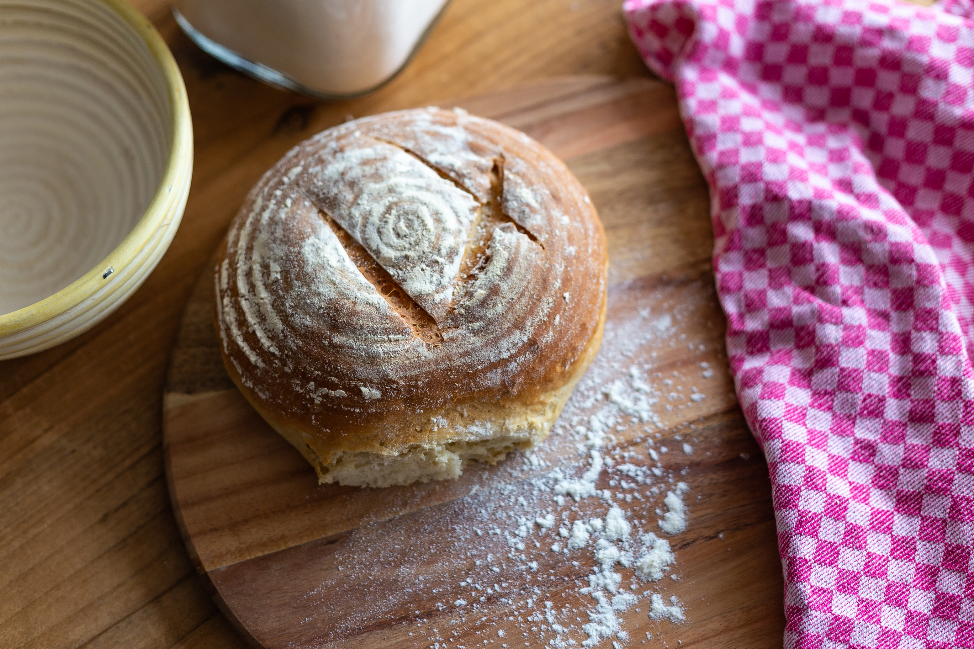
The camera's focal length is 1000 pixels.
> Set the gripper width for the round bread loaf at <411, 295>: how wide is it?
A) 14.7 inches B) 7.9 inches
B
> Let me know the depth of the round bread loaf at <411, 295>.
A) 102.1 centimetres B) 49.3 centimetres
B
